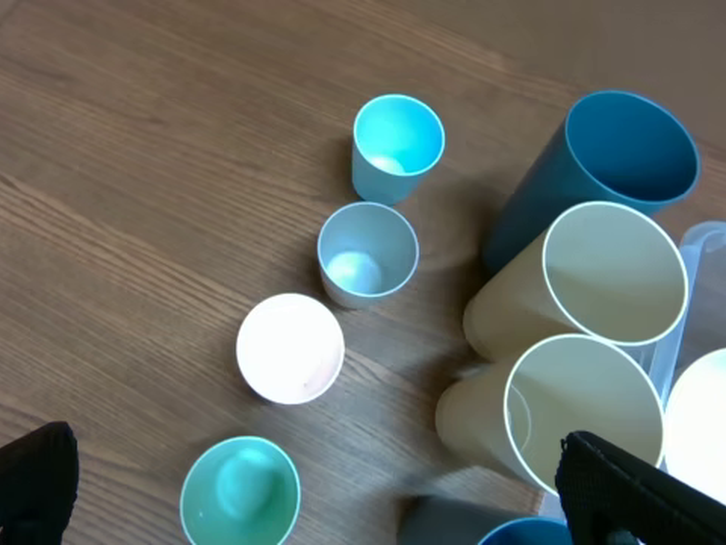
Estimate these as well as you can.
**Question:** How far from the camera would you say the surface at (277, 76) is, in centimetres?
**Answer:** 50.9 centimetres

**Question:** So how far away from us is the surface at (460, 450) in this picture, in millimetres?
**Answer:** 382 millimetres

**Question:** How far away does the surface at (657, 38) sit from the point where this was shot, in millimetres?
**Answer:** 598 millimetres

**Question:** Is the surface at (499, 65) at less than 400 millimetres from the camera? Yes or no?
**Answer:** no

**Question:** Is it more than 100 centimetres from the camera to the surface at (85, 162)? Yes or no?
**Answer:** no

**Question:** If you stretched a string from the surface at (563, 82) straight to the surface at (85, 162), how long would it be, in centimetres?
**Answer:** 50.8 centimetres

